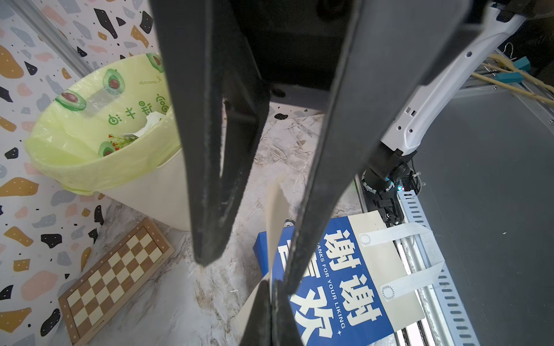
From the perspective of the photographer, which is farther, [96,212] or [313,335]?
[96,212]

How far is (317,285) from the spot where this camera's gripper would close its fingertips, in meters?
0.288

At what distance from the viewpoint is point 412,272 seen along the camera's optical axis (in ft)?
1.298

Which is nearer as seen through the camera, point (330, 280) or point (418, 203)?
point (330, 280)

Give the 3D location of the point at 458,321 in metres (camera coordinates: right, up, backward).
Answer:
(0.332, -0.238, -0.348)

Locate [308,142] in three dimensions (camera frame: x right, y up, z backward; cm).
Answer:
(10.7, 10.8, -59.9)

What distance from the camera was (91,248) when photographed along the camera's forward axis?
0.552 m

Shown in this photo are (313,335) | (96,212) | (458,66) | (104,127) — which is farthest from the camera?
(96,212)

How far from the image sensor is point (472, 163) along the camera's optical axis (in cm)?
48.5

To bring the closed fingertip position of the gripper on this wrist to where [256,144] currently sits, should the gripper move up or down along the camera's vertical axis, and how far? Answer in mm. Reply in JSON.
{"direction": "up", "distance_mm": 68}

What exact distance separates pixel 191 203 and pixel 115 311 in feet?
1.722

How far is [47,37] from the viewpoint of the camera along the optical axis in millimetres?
472

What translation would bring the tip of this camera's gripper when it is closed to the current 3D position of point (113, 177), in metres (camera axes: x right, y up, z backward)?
(-0.225, 0.054, -0.177)

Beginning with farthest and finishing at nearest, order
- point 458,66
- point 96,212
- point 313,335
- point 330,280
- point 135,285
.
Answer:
point 96,212, point 135,285, point 330,280, point 313,335, point 458,66

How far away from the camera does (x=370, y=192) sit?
482 mm

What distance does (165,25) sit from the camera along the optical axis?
0.164ft

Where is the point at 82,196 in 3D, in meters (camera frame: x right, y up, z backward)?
(-0.532, -0.042, -0.541)

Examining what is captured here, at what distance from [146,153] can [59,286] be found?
1.580ft

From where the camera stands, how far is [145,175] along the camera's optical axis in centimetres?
29.4

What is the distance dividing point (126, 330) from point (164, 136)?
0.418m

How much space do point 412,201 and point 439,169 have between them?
11.9cm

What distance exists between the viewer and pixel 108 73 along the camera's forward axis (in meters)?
0.382

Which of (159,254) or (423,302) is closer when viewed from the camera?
(423,302)

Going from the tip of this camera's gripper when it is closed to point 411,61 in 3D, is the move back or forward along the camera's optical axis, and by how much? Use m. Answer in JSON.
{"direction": "back", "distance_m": 0.053}

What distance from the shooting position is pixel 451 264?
39.1 centimetres

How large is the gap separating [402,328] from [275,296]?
42.2cm

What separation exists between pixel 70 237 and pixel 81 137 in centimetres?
29.9
